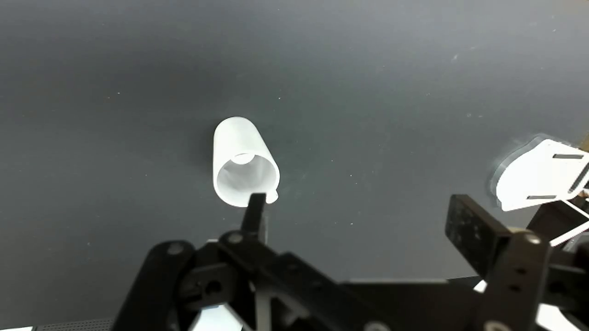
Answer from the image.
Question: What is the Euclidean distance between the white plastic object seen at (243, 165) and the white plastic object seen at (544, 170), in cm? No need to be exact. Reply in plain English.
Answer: As the crow flies, the white plastic object seen at (243, 165) to the white plastic object seen at (544, 170) is 69 cm.

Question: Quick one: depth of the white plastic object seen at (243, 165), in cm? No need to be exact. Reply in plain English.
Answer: From the viewpoint of this photo, the white plastic object seen at (243, 165) is 53 cm away.

